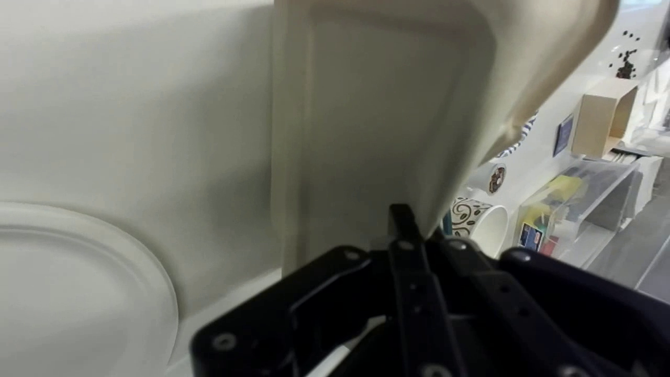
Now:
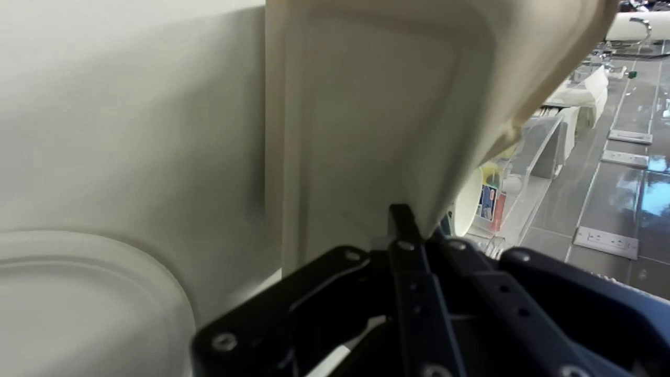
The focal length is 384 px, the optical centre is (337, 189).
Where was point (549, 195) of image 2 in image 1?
[611, 248]
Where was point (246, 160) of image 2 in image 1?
[251, 166]
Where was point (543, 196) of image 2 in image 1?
[602, 248]
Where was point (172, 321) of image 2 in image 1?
[157, 303]
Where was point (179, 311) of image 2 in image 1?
[164, 295]
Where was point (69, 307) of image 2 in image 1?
[63, 273]
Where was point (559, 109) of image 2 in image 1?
[637, 156]
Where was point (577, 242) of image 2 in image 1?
hidden
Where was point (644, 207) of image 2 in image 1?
out of view
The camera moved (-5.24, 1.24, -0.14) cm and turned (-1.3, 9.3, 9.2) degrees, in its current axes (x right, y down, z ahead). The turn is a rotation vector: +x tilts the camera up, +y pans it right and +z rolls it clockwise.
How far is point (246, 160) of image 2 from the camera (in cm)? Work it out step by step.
In image 1: (251, 166)
Lens distortion: small
Without the rotation = (251, 166) rotated by (1.3, -9.3, -9.2) degrees = (179, 176)
Shift in x = 179 - 246 = -67 px
Pixels from centre = 179 - 337 = -158 px
Depth = (focal length · move right - pixels from centre · move ahead) / shift = (384 · (-5.24) - (-158) · (-0.14)) / (-67) = (-2012.16 - 22.12) / (-67) = -2034.28 / (-67) = 30.4 cm
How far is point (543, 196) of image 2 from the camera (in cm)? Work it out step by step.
In image 1: (602, 248)
Lens distortion: small
Without the rotation = (602, 248) rotated by (1.3, -9.3, -9.2) degrees = (523, 200)
Shift in x = 523 - 543 = -20 px
Pixels from centre = 523 - 337 = 186 px
Depth = (focal length · move right - pixels from centre · move ahead) / shift = (384 · (-5.24) - 186 · (-0.14)) / (-20) = (-2012.16 - (-26.04)) / (-20) = -1986.12 / (-20) = 99.3 cm
